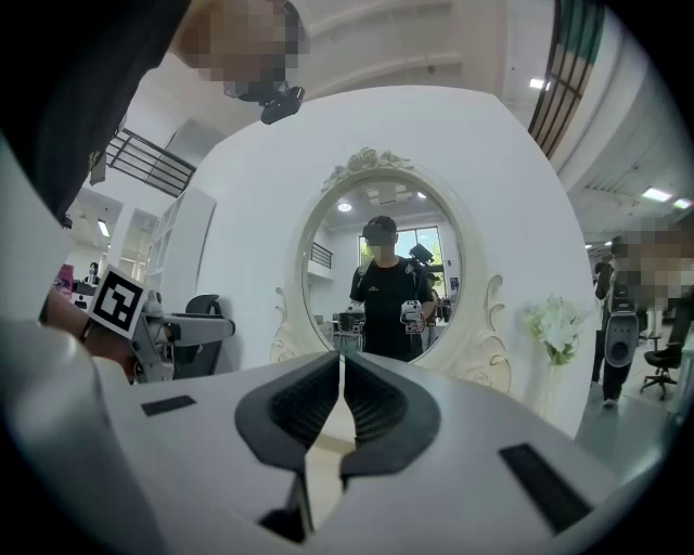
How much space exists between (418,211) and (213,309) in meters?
0.990

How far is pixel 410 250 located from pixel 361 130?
0.544 m

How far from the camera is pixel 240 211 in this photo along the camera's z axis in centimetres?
79.2

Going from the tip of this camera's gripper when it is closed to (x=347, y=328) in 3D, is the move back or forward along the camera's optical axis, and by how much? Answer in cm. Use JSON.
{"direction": "forward", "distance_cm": 34.9}

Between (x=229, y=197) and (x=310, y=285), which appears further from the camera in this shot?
(x=229, y=197)

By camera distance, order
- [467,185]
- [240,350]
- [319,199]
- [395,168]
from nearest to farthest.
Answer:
[467,185] → [395,168] → [319,199] → [240,350]

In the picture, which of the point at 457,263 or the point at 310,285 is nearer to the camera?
the point at 457,263

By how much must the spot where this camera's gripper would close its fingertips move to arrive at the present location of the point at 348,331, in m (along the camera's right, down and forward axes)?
(0.014, 0.111, 0.346)

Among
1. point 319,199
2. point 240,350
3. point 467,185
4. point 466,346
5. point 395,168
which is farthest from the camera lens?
point 240,350

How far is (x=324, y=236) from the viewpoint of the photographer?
1.799ft

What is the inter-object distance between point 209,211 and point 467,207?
1.554 metres

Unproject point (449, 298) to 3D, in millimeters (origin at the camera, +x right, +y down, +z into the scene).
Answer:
(247, 59, 351)

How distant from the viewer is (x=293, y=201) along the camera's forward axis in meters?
0.594

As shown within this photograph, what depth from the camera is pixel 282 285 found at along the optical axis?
0.521 meters

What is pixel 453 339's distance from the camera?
299mm

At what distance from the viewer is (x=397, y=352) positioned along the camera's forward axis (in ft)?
1.265

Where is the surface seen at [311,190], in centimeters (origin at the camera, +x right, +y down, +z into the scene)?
(-12.7, -31.0, 56.2)

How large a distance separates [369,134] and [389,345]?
28.85 inches

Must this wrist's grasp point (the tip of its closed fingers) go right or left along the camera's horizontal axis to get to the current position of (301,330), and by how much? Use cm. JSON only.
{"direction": "left", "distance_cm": 12.5}

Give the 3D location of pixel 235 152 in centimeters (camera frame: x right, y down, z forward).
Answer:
(-105.6, -116.6, 117.6)

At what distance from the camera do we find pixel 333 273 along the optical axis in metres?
0.511

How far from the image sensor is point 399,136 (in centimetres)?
46.6

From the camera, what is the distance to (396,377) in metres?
0.071

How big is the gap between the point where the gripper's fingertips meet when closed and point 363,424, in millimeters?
51

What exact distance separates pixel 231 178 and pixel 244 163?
16.4 cm

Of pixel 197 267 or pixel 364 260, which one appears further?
pixel 197 267

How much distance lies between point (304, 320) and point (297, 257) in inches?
7.83
